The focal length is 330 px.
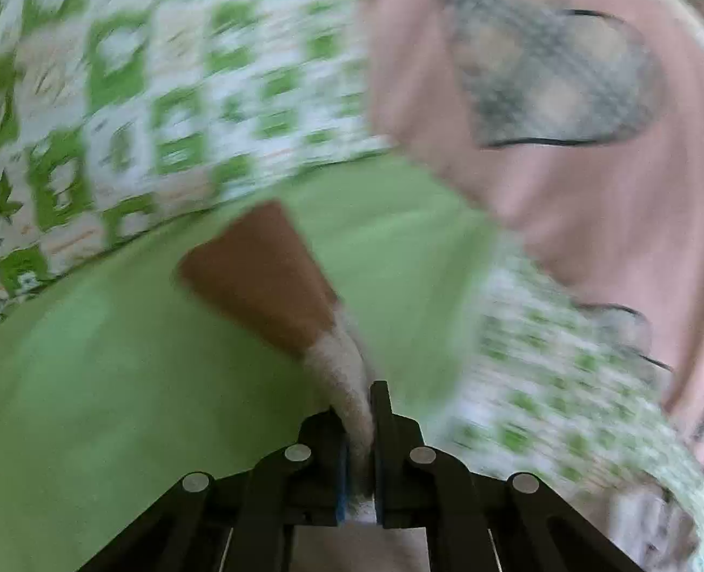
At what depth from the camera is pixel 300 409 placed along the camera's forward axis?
0.548 feet

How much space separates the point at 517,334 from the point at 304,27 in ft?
0.989

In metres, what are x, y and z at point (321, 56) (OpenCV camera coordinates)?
(-0.023, -0.170, 0.204)

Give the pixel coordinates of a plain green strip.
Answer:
(70, 373)

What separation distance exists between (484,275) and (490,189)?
0.330 ft

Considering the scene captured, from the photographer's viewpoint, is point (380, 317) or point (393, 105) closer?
point (380, 317)

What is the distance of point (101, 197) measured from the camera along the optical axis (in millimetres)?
139

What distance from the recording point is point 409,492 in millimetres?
67

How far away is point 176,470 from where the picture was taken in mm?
122

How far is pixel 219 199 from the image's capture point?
202mm

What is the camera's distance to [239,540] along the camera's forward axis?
0.153 feet

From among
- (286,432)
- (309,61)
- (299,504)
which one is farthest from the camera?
(309,61)

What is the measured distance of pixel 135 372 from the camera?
13.6 centimetres

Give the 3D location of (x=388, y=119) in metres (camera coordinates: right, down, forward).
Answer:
(0.037, -0.173, 0.315)

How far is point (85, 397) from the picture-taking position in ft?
0.378

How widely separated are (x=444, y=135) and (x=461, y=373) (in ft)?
0.777

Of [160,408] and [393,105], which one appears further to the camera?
[393,105]

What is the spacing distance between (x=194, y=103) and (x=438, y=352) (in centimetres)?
22.1
